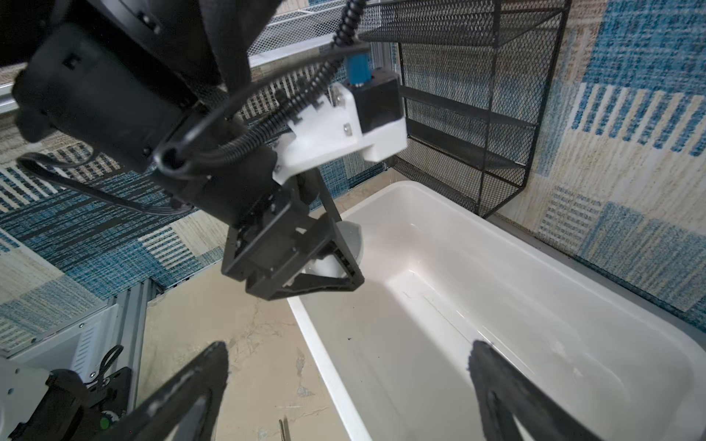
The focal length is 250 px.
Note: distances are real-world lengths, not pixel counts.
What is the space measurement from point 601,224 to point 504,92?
0.823 ft

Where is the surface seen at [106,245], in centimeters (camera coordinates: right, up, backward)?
(-52.6, -5.8, -53.9)

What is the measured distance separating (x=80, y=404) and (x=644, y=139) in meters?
0.79

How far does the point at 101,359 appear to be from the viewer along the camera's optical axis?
0.47 metres

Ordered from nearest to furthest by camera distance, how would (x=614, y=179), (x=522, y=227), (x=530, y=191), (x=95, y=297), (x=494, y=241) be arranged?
1. (x=494, y=241)
2. (x=614, y=179)
3. (x=530, y=191)
4. (x=522, y=227)
5. (x=95, y=297)

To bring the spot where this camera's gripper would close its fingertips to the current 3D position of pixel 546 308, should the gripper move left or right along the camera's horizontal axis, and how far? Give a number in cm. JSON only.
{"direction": "right", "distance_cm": 20.5}

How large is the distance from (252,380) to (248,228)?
345mm

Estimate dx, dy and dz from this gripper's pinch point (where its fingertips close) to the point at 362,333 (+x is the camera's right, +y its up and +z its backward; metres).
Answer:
(0.022, -0.126, -0.307)

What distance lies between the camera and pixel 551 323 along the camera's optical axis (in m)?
0.26

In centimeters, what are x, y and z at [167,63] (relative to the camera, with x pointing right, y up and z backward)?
(-7.4, 5.9, -10.2)

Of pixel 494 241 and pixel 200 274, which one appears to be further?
pixel 200 274

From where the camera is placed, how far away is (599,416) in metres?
0.25

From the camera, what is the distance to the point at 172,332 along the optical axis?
485mm

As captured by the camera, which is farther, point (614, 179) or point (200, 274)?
point (200, 274)

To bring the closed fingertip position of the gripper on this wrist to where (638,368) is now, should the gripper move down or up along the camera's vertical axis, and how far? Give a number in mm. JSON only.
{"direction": "down", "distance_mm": 65}

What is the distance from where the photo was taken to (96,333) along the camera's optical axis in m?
0.52

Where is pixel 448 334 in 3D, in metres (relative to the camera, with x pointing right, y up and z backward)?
(0.148, -0.165, -0.374)

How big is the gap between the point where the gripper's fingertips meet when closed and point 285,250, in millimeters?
73

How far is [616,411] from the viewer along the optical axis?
22.7 cm

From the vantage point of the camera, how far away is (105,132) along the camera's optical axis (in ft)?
0.36

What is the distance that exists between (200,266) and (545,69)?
0.81m

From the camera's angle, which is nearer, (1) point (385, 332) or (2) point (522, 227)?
(1) point (385, 332)

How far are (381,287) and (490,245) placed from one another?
0.22 metres

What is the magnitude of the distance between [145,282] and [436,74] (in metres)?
0.81

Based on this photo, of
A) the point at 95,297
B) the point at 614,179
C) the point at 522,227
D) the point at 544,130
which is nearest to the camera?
the point at 614,179

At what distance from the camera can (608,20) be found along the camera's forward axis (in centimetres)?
29.4

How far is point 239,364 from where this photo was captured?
16.28 inches
